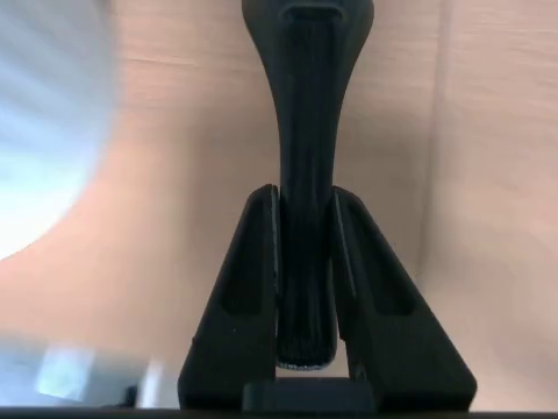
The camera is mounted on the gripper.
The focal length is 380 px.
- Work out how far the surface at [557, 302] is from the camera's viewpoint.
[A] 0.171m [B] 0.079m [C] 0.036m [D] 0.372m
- A
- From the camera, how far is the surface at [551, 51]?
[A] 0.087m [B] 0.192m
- B
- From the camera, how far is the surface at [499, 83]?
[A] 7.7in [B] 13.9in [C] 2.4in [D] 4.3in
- A
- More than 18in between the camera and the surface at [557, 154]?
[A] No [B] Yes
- A
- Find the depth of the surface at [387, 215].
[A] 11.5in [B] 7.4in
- B
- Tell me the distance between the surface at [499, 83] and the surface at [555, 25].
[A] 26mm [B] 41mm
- B
